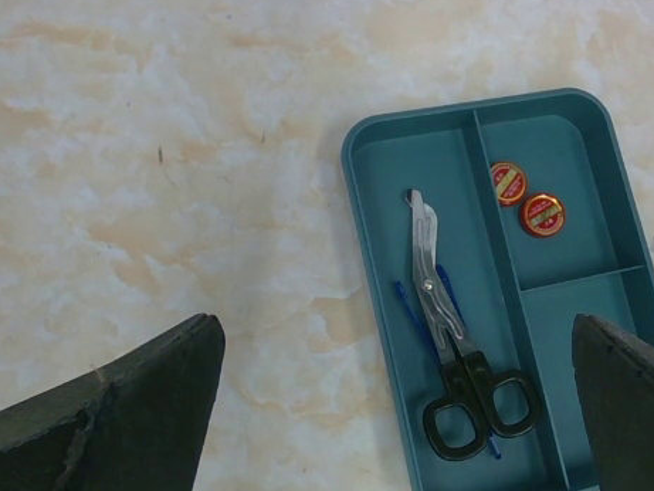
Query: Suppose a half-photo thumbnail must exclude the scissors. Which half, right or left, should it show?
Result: left
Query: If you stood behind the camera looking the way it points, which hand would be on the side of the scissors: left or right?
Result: right
